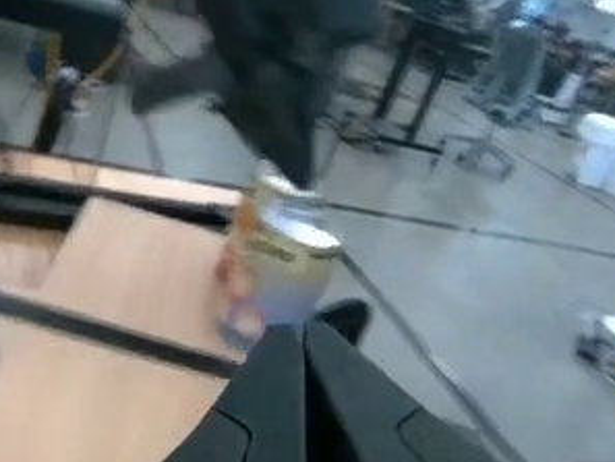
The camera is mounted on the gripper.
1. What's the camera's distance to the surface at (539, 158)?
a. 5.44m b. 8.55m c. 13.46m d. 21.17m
a
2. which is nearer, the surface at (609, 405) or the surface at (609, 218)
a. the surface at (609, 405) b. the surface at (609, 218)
a
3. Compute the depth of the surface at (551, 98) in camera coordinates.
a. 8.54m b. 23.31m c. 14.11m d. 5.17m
d
